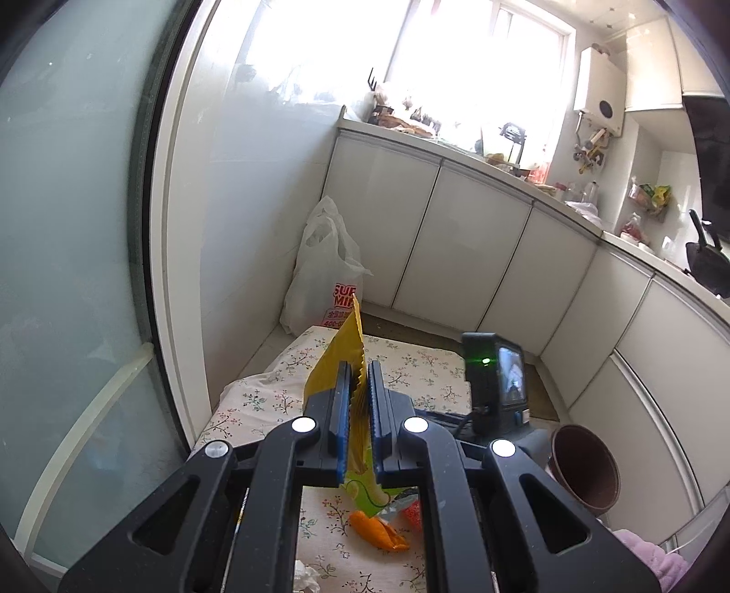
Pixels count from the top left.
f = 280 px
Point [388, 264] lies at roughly 112.3 centimetres from the camera.
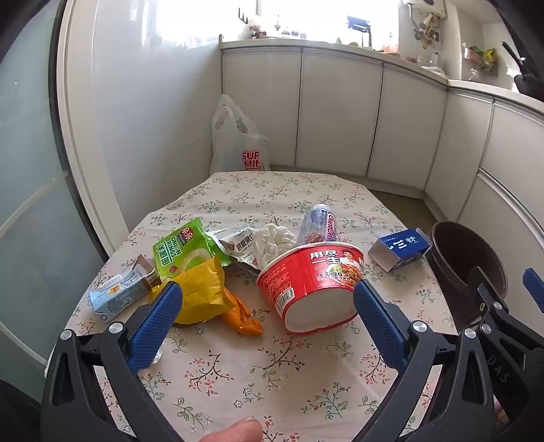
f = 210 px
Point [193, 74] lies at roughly 64.6 centimetres from the camera.
